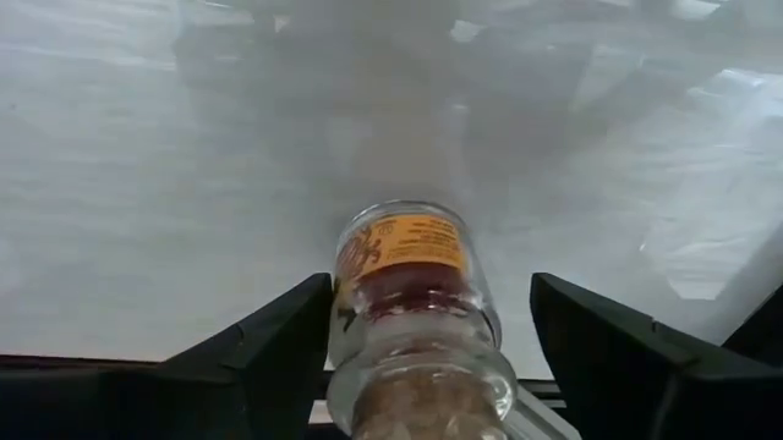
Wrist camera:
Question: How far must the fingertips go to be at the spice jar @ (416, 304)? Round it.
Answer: 1 in.

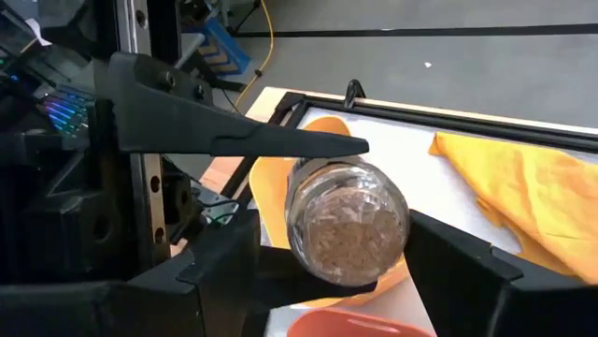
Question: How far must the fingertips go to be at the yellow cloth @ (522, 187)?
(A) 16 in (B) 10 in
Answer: A

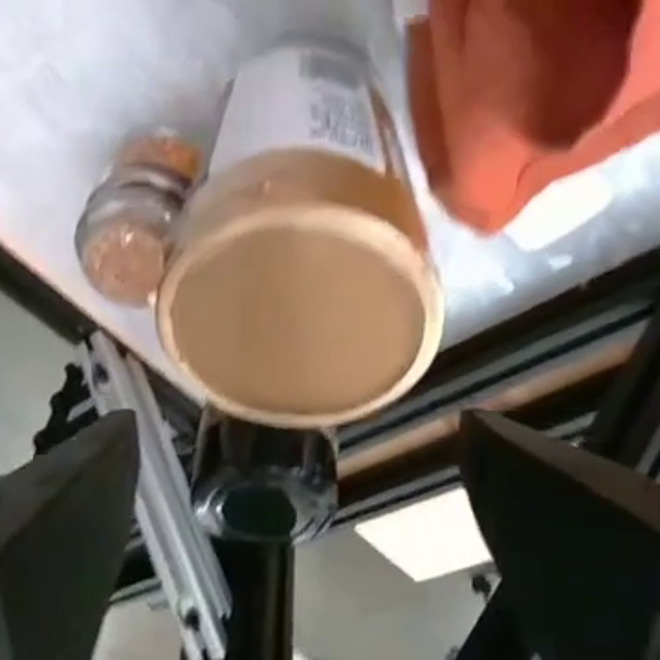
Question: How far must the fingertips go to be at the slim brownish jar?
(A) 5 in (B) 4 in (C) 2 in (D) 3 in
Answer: B

